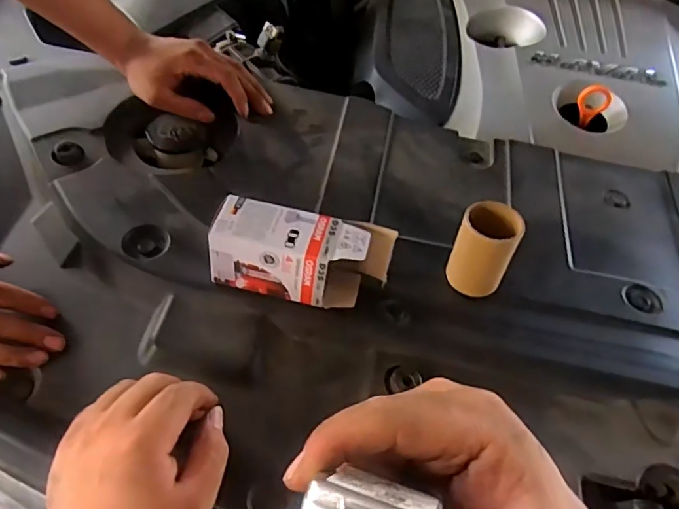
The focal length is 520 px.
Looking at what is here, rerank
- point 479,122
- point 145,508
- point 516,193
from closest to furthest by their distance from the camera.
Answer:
point 145,508 → point 516,193 → point 479,122

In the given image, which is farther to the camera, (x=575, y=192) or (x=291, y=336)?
(x=575, y=192)

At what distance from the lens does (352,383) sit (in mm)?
388

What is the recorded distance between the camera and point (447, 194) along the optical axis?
1.665 feet

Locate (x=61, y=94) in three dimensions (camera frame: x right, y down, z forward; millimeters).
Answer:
(-289, -166, 518)

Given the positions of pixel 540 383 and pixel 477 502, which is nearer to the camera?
pixel 477 502

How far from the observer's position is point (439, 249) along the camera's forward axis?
1.474 feet

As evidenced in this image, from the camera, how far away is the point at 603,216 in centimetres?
51.4

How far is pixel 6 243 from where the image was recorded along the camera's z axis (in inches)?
16.96

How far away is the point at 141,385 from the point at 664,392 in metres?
0.38

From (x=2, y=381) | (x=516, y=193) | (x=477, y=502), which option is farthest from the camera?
(x=516, y=193)

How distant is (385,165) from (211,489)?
1.111 ft

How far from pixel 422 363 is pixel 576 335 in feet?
0.41

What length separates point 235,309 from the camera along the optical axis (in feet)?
1.32

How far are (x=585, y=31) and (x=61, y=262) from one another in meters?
0.72

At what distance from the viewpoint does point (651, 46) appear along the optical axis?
2.355 ft

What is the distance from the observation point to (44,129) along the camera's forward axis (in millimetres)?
492

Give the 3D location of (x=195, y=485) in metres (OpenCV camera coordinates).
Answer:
(-0.082, 0.131, 0.288)

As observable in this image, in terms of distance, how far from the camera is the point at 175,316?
0.40m

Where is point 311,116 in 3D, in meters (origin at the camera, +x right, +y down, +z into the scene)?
(-0.030, -0.145, 0.542)

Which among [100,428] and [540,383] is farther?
[540,383]

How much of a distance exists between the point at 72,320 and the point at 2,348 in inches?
2.03

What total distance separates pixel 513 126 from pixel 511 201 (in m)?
0.15
